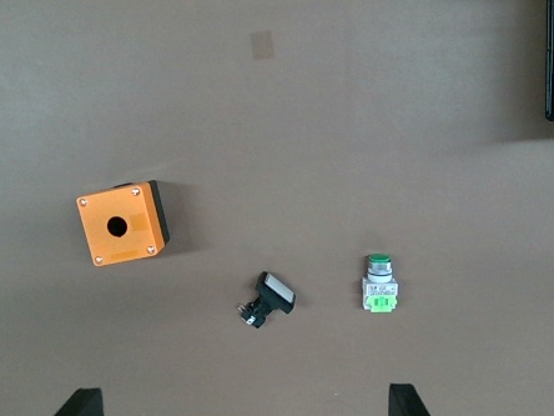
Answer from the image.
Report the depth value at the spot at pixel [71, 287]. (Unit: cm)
Its depth is about 59.1 centimetres.
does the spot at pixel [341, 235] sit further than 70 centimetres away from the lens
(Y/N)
N
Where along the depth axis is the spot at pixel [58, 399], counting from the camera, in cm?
The camera is 61.6 centimetres from the spot at pixel [58, 399].
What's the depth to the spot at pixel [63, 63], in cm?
Maybe 54.6 centimetres.
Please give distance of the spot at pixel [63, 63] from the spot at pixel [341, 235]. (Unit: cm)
Estimated: 37.5 centimetres.
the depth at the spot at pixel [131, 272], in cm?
I'd estimate 58.7 centimetres.
